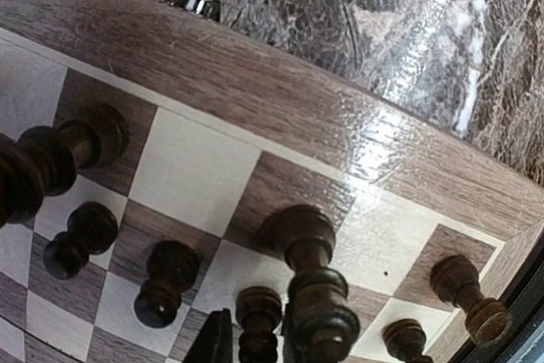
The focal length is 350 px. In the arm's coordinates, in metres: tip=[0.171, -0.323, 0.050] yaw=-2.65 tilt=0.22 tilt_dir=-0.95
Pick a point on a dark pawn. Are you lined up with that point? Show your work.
Dark pawn: pixel (173, 263)
Where the gripper would land: (257, 323)
Offset right in the image ≈ -0.023 m
Offset up in the image ≈ 0.018 m
Image right, in the arm's axes = (cos(yaw), sin(yaw)) = (cos(-2.65), sin(-2.65)) = (-0.882, -0.472)
Image up, in the arm's axes = (-sin(yaw), cos(yaw)) = (0.472, -0.882)
Move = offset right × image right + offset up × image up = -0.023 × (-0.882, -0.472) + 0.018 × (0.472, -0.882) = (0.029, -0.005) m
Goal = tip + move = (0.171, -0.323) + (0.029, -0.005) = (0.200, -0.328) m
Length of the move = √(0.029² + (-0.005)²) = 0.029 m
Lined up (within 0.02 m)? 0.029 ≥ 0.02, so no
